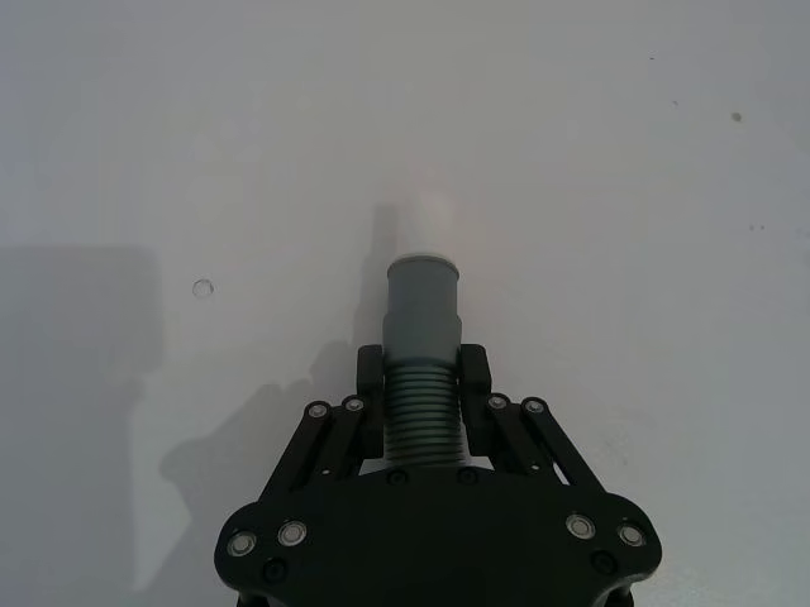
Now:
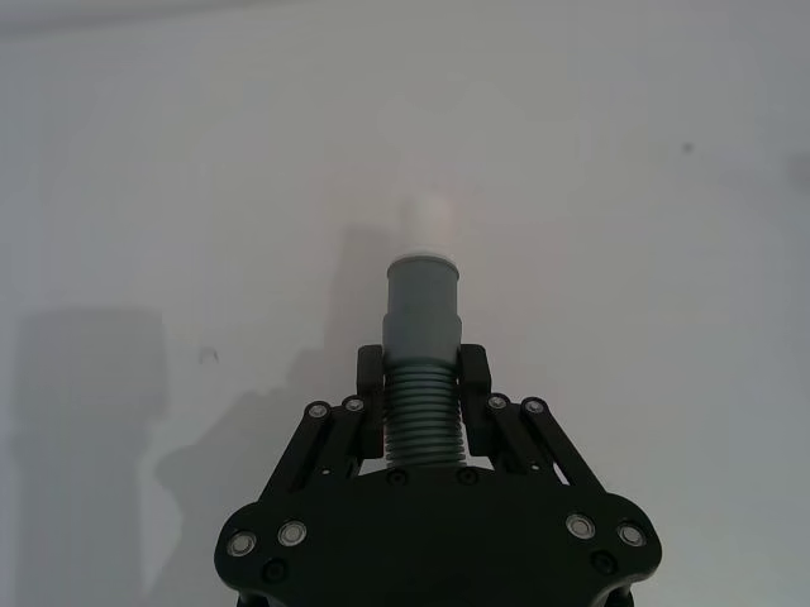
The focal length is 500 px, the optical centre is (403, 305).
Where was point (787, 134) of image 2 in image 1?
out of view
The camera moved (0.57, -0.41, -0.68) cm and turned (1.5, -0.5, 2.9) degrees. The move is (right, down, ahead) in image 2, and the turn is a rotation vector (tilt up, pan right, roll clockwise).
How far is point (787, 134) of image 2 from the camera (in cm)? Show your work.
In image 1: out of view, so can't triangulate
Estimated depth ≈ 26.8 cm
